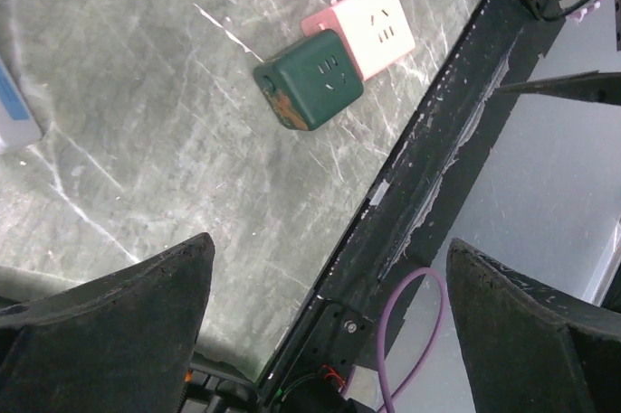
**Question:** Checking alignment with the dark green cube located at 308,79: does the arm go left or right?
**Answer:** From the hand's current position, the dark green cube located at 308,79 is to the left.

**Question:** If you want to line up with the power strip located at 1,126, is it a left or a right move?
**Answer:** In the photo, the power strip located at 1,126 is found to the left of the gripper.

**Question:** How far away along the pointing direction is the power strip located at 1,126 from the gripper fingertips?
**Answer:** Ignoring sideways offset, the power strip located at 1,126 is ahead of the fingertips along the approach axis by 0.064m.

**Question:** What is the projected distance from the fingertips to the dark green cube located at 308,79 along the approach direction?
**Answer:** Measured along the approach axis, the fingertips are short of the dark green cube located at 308,79 by 0.162m.

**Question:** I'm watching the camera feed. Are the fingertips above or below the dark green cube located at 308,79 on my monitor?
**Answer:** The fingertips appear below the dark green cube located at 308,79 in the image.

